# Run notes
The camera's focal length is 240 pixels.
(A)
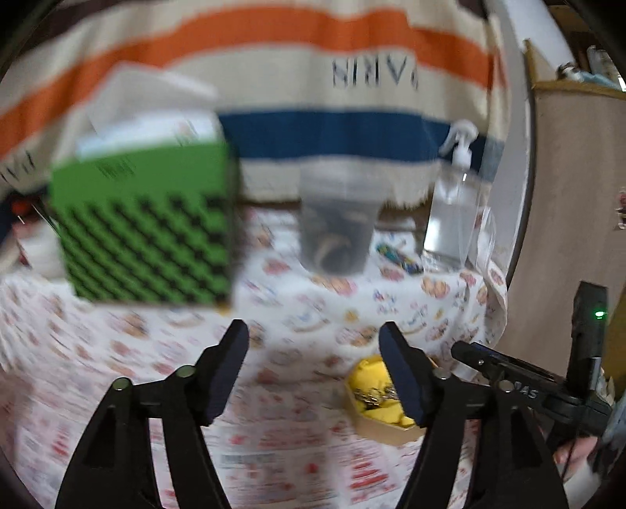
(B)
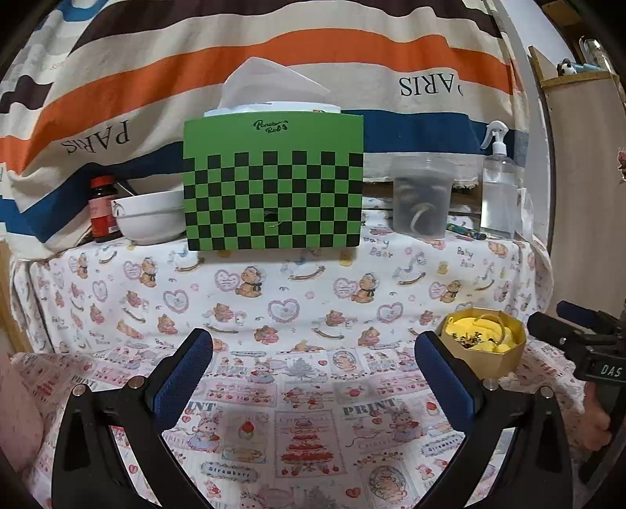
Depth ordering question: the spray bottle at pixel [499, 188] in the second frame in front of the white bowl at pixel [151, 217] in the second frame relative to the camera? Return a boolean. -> False
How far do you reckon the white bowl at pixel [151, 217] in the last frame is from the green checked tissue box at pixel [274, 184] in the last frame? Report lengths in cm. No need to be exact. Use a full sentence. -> The distance from the white bowl at pixel [151, 217] in the last frame to the green checked tissue box at pixel [274, 184] in the last frame is 14 cm.
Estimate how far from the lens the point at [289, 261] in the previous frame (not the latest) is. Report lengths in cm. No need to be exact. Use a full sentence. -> Seen from the camera, the point at [289, 261] in the previous frame (not the latest) lies at a depth of 27 cm.
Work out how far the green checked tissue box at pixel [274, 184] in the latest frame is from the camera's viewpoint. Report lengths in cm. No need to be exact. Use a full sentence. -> The green checked tissue box at pixel [274, 184] in the latest frame appears at a camera distance of 21 cm.
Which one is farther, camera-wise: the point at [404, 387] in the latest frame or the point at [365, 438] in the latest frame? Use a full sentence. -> Of the two, the point at [404, 387] in the latest frame and the point at [365, 438] in the latest frame, the farther is the point at [404, 387] in the latest frame.
